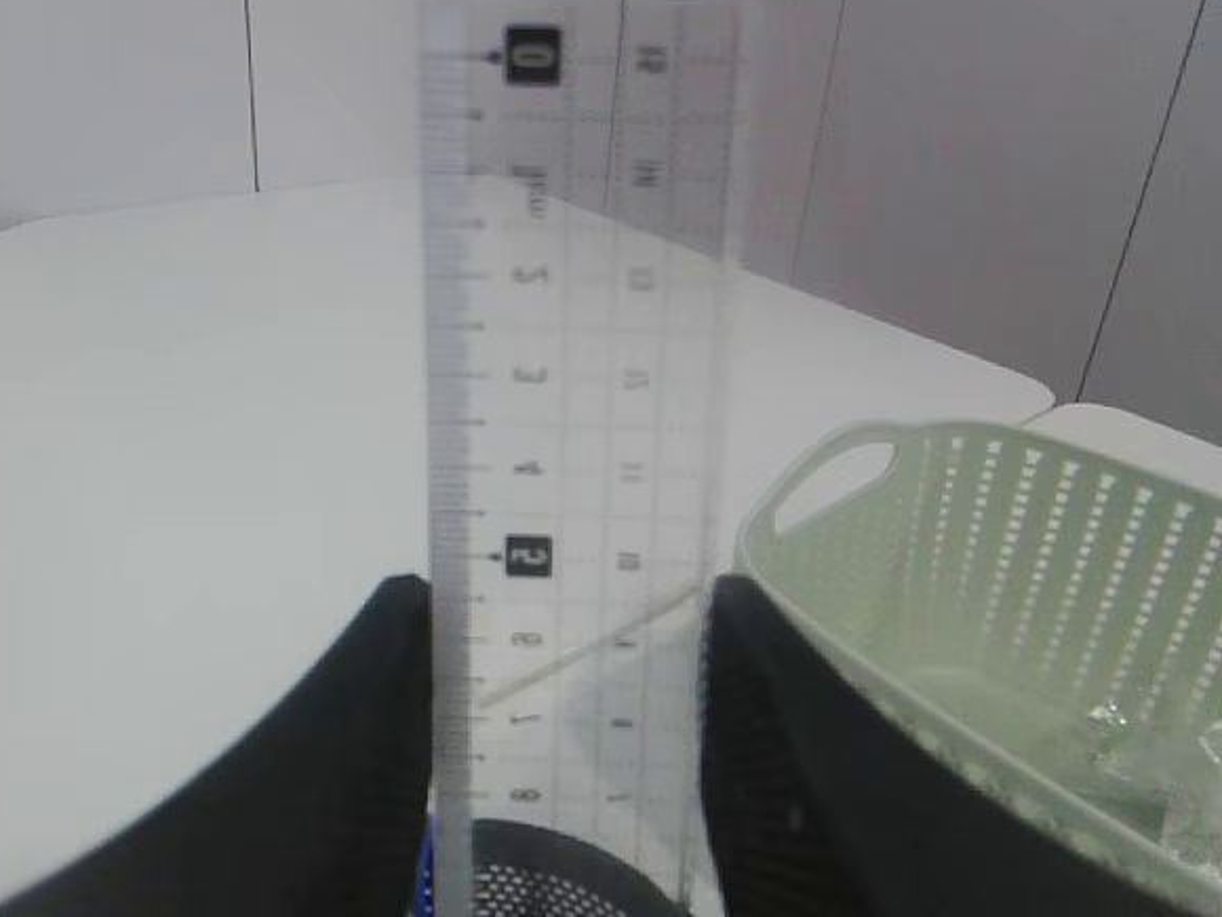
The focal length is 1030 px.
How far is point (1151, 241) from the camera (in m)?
1.04
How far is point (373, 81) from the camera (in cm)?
92.8
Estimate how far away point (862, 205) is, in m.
1.25
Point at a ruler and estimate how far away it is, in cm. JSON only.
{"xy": [582, 184], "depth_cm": 9.9}
